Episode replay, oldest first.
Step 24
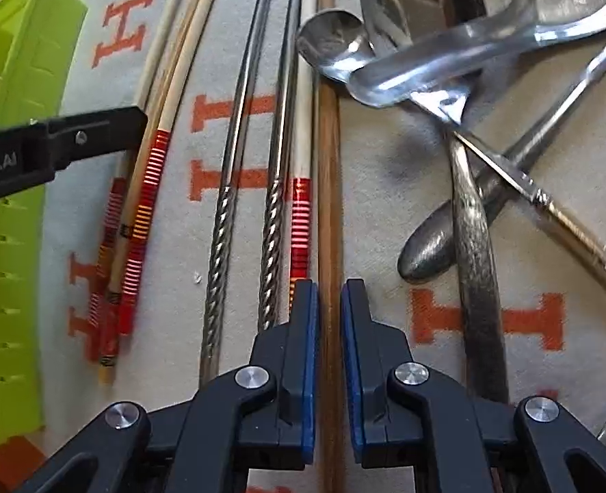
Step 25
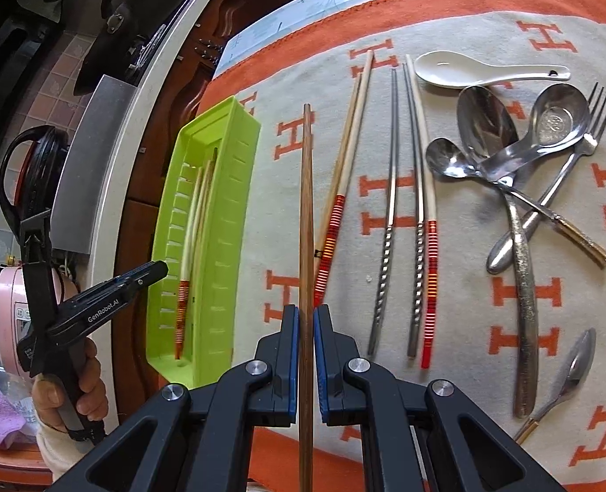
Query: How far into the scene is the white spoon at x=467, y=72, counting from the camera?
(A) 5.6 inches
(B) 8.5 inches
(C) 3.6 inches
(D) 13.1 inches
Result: A
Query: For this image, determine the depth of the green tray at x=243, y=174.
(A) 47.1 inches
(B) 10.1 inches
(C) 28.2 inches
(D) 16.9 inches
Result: B
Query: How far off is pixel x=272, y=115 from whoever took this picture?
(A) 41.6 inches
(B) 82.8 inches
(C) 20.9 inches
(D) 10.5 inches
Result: D
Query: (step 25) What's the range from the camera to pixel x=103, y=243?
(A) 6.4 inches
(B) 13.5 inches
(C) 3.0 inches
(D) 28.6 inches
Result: B
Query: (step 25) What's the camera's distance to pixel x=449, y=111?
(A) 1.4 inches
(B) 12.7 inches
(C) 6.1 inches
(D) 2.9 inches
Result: C
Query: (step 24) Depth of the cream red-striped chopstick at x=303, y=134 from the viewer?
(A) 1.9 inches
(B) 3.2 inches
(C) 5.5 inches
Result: C
